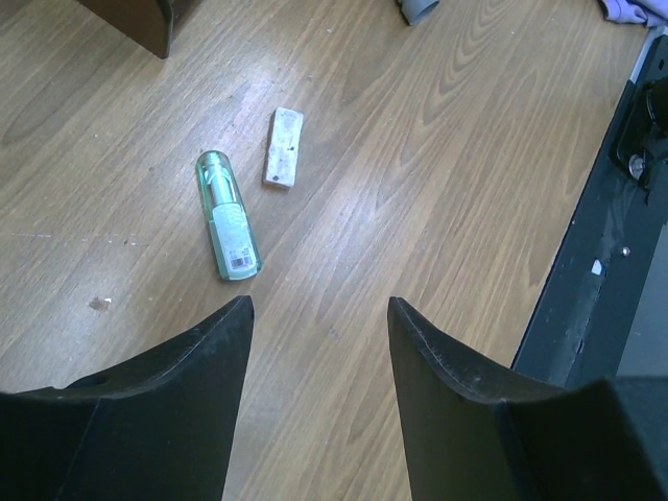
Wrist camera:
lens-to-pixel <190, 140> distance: 271 mm
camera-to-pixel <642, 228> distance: 452 mm
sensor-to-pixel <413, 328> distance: 110 mm
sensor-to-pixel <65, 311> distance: 235 mm
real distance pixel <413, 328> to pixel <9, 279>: 234 mm
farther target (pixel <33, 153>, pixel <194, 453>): pixel <33, 153>
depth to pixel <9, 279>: 225 mm
